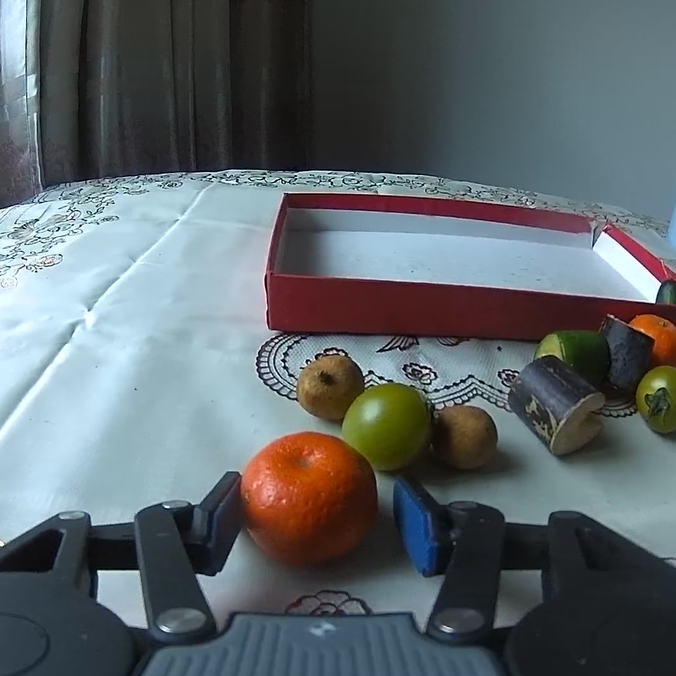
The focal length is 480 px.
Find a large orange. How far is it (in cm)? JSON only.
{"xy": [309, 491], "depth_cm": 12.7}
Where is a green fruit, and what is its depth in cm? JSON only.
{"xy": [386, 424], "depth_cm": 17.0}
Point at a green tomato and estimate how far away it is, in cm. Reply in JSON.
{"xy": [666, 401], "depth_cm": 18.8}
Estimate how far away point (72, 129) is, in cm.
62.0
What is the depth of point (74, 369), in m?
0.229
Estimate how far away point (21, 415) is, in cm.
19.6
